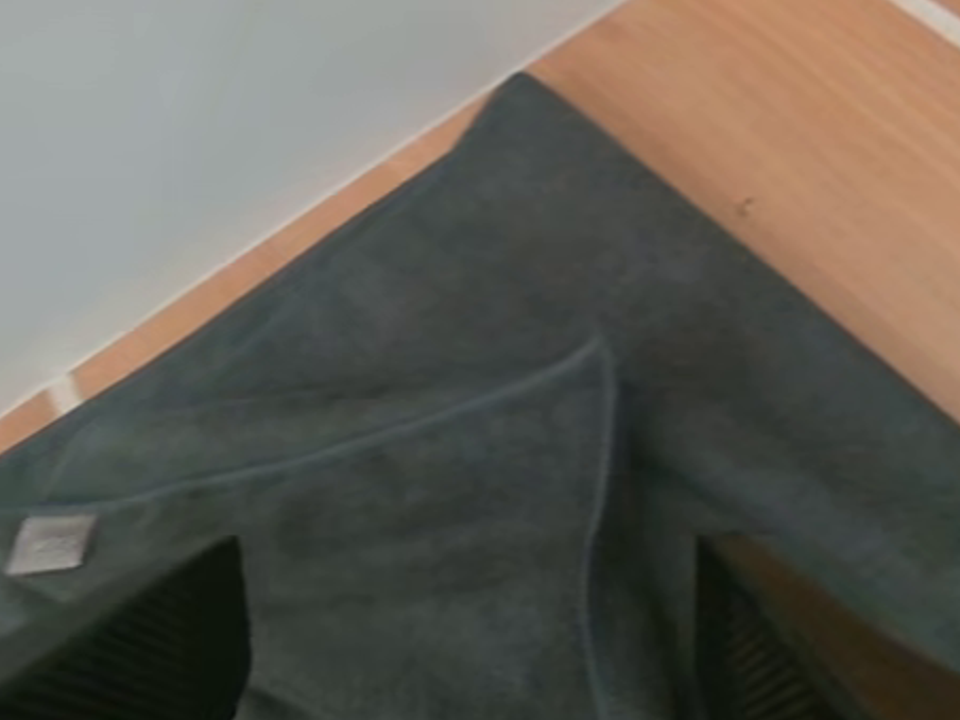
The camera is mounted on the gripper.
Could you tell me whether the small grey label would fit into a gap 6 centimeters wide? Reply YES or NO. YES
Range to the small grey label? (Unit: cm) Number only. 35.8
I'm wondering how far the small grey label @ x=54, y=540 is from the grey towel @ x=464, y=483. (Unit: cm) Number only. 18.9
